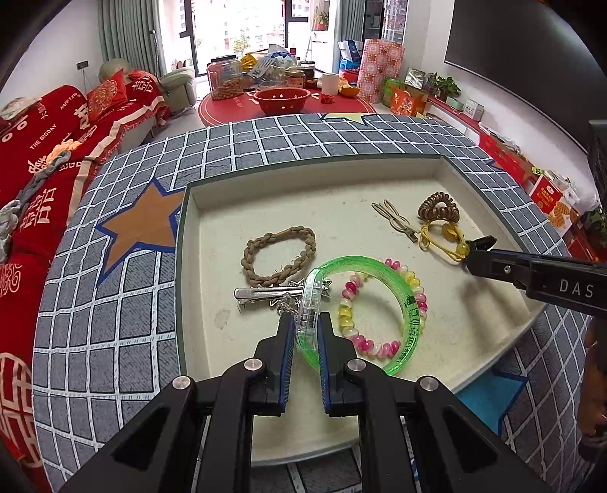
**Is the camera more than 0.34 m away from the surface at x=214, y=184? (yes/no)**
No

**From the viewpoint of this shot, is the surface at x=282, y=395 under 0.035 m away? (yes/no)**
No

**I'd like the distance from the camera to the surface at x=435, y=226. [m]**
0.202

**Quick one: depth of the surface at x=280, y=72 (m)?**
0.858

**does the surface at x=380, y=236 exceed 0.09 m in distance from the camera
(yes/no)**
Yes

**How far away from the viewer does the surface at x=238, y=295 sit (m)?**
0.147

